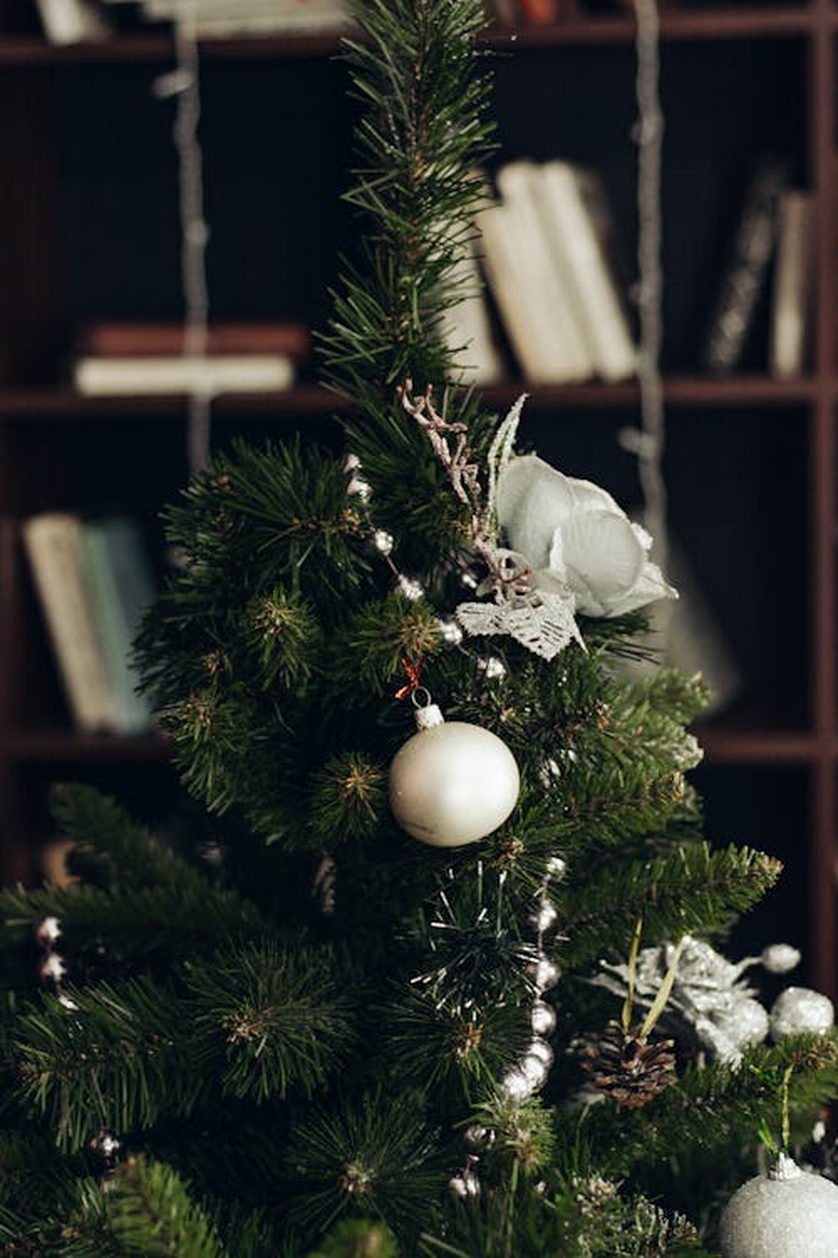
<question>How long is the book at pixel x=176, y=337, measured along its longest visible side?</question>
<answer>~0.22 metres.</answer>
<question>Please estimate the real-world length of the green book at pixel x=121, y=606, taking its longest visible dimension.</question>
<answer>~0.21 metres.</answer>
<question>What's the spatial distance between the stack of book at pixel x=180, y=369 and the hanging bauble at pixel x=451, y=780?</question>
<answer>~1.25 metres.</answer>
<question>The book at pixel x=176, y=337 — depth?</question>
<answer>~2.25 metres.</answer>
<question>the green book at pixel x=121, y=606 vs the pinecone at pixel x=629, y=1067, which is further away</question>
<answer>The green book.</answer>
